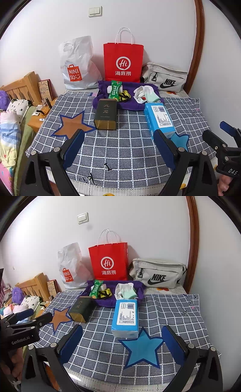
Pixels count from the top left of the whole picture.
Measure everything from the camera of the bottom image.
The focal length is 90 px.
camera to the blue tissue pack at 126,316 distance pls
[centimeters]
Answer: 32.6
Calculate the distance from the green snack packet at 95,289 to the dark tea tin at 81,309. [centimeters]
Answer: 16.8
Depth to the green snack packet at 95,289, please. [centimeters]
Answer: 49.8
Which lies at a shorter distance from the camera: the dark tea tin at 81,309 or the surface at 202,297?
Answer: dark tea tin at 81,309
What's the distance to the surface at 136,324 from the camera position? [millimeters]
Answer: 300
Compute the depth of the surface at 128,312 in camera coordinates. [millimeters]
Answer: 341
